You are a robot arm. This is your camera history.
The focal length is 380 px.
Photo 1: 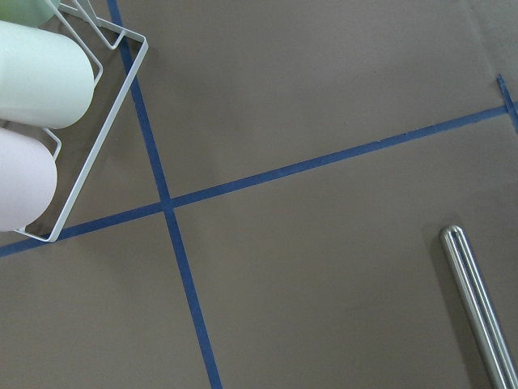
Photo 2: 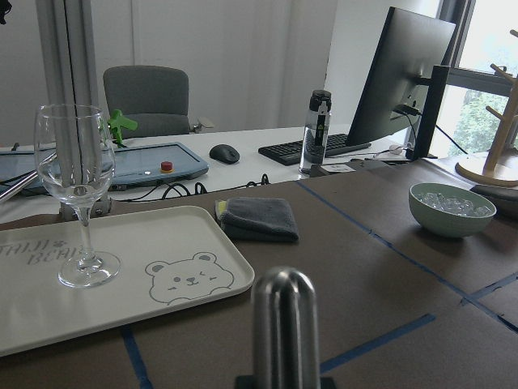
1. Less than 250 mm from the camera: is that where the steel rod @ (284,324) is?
Yep.
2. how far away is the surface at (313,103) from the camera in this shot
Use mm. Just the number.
1044
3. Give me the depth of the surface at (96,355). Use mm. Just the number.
350
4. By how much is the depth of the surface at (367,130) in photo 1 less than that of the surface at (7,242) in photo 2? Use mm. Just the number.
87
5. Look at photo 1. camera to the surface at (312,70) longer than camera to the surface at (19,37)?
Yep.
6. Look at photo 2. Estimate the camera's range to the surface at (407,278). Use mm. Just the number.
510
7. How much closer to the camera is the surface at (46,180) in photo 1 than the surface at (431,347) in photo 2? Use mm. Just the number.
124
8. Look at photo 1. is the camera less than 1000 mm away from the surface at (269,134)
Yep.
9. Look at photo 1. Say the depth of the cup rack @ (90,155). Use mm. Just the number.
369
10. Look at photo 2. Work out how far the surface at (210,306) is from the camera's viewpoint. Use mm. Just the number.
424
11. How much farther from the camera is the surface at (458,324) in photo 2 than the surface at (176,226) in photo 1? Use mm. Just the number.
60
